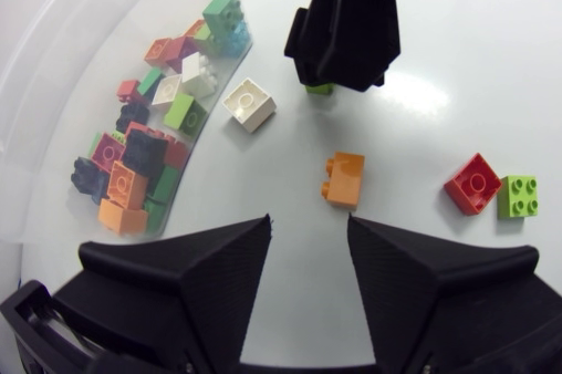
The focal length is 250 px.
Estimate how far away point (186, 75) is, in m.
0.169
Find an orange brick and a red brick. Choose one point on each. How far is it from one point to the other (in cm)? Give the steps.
Orange brick: pixel (343, 180), depth ~ 15.7 cm
Red brick: pixel (474, 184), depth ~ 15.1 cm
Offset across the image ~ 9.7 cm
Depth offset = 15.7 - 15.1 = 0.6 cm
Distance = sqrt(offset across the image**2 + depth offset**2) = sqrt(9.7**2 + 0.6**2) = 9.7 cm
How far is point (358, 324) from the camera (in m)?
0.149
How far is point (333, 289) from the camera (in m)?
0.160
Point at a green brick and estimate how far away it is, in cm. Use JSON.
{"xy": [518, 198], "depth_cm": 13.6}
